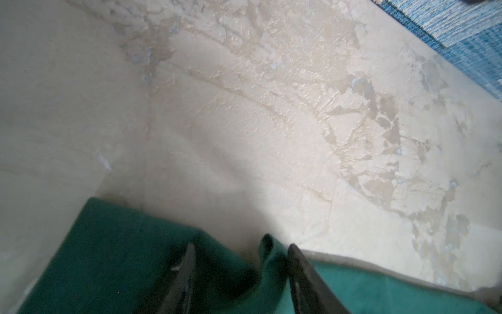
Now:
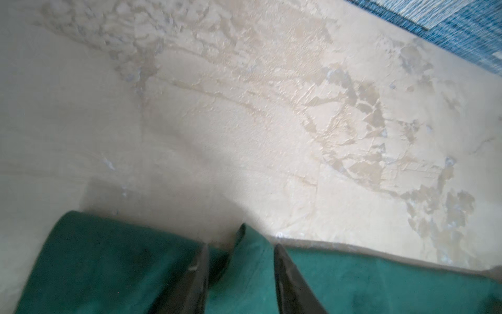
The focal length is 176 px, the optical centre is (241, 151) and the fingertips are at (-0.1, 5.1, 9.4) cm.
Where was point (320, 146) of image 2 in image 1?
[338, 159]
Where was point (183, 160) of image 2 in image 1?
[193, 164]
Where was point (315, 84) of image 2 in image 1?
[339, 92]
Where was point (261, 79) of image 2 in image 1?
[285, 79]
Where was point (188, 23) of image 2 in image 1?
[210, 3]
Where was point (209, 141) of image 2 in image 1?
[225, 145]
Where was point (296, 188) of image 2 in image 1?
[311, 203]
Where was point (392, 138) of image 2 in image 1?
[405, 156]
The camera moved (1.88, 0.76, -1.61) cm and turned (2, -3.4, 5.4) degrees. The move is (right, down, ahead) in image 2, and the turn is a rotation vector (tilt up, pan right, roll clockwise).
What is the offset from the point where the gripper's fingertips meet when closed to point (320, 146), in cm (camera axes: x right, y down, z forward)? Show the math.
Same point in image 1: (338, 159)
Lens distortion: small
With the camera's turn undone = (338, 159) rotated by (-2, 3.4, -5.4) degrees = (353, 156)
Parallax in x = 353 - 320 = 33 px
Pixels from centre = 353 - 241 = 112 px
Depth = (focal length * move right - pixels from centre * move ahead) / parallax = (176 * 1.88 - 112 * (-1.61)) / 33 = (330.88 - (-180.32)) / 33 = 511.2 / 33 = 15.5 cm
Right of the camera = (x - centre x) * depth / focal length = (320 - 241) * 15.5 / 176 = 7.0 cm
Down from the camera = (y - centre y) * depth / focal length = (146 - 151) * 15.5 / 176 = -0.4 cm
Offset = (right, down, depth) - fingertips = (7.0, -0.4, 15.5) - (-0.1, 5.1, 9.4) = (7.1, -5.5, 6.1) cm
Between the fingers? no
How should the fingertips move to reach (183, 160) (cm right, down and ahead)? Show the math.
Same point in image 1: (193, 164)
Lens distortion: small
With the camera's turn undone = (193, 164) rotated by (-2, 3.4, -5.4) degrees = (206, 174)
Parallax in x = 206 - 183 = 23 px
Pixels from centre = 206 - 241 = -35 px
Depth = (focal length * move right - pixels from centre * move ahead) / parallax = (176 * 1.88 - (-35) * (-1.61)) / 23 = (330.88 - 56.35) / 23 = 274.53 / 23 = 11.9 cm
Right of the camera = (x - centre x) * depth / focal length = (183 - 241) * 11.9 / 176 = -3.9 cm
Down from the camera = (y - centre y) * depth / focal length = (160 - 151) * 11.9 / 176 = 0.6 cm
Offset = (right, down, depth) - fingertips = (-3.9, 0.6, 11.9) - (-0.1, 5.1, 9.4) = (-3.8, -4.5, 2.5) cm
Between the fingers? no
